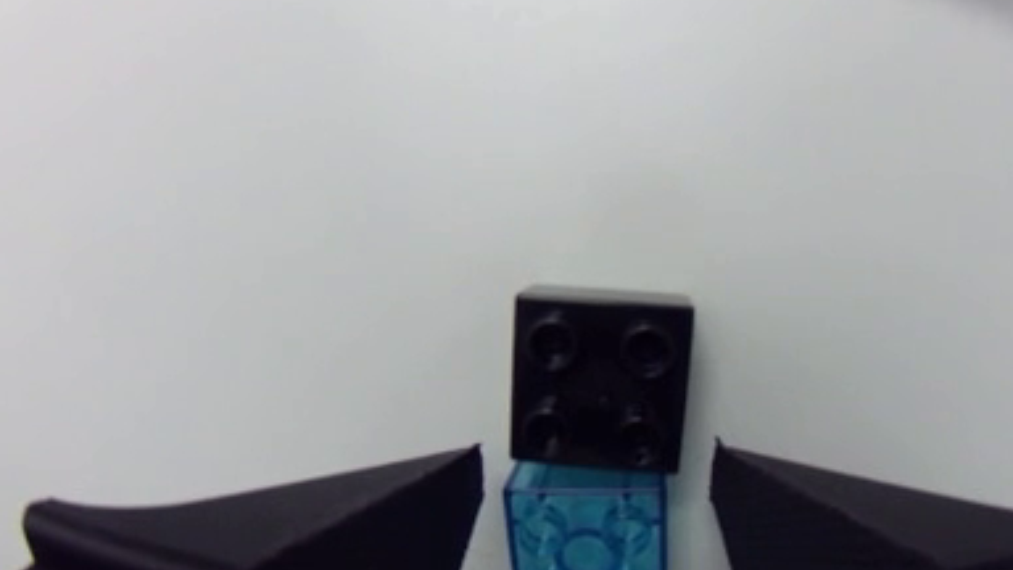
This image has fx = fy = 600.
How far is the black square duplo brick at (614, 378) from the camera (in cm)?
12.4
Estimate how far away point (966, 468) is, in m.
0.12
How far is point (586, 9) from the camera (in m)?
0.11
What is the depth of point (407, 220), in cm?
12.3
